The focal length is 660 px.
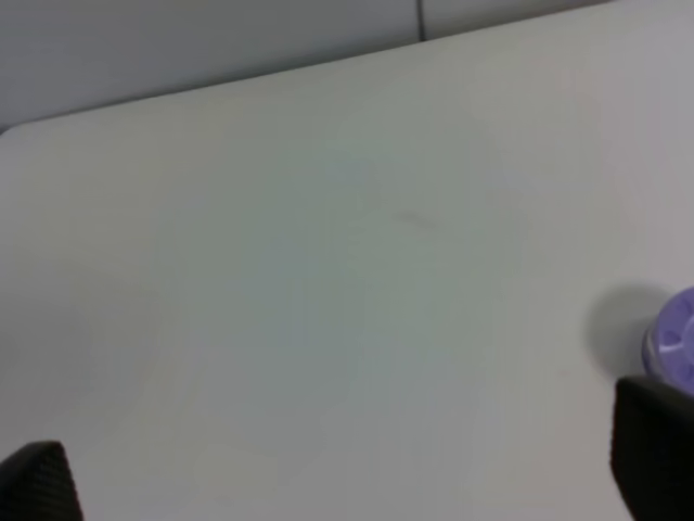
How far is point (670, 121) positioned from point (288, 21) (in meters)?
0.316

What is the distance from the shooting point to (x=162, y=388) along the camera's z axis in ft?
1.688

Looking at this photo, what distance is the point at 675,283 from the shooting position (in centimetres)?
47.6

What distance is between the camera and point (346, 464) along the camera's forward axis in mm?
474

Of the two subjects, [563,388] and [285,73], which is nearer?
[563,388]

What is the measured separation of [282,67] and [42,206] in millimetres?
247

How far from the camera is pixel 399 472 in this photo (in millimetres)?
466

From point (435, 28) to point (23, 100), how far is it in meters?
0.372

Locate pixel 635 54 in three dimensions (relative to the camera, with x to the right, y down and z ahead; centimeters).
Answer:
(23.4, -16.3, 53.8)

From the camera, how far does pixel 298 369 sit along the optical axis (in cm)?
50.2

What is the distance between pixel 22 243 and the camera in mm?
579

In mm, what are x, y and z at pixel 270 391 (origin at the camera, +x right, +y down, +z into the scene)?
(-57, 102, 500)

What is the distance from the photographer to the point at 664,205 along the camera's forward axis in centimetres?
49.6

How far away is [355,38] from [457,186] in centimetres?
16.8

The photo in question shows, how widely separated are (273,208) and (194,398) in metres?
0.164

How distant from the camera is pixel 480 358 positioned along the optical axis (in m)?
0.482

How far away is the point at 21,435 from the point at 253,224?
0.245 meters

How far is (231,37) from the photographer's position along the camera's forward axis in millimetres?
565

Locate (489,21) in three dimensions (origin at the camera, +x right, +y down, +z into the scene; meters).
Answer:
(0.128, -0.209, 0.591)
